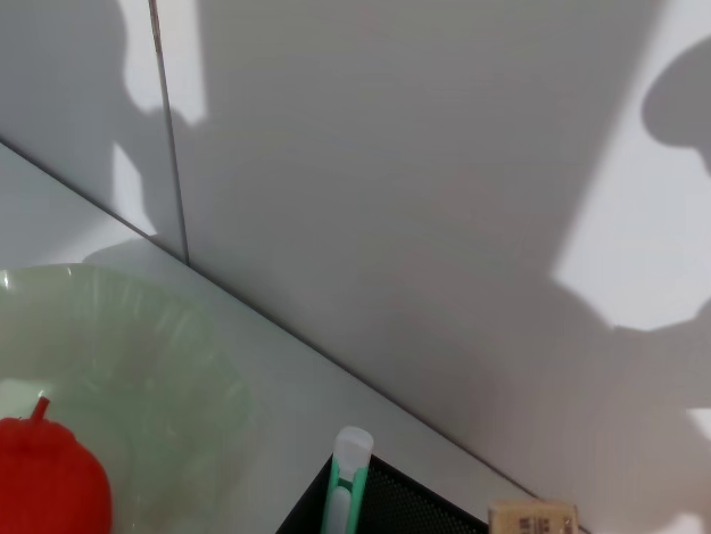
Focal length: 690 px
Looking at point 309,432 and point 603,91, the camera sits closer to point 603,91.
Looking at point 630,360 and point 192,67, the camera sits closer to point 630,360.
Looking at point 497,121 and point 215,448, the camera sits closer to point 497,121.
The camera is separated from point 540,484 by 15.5 in.
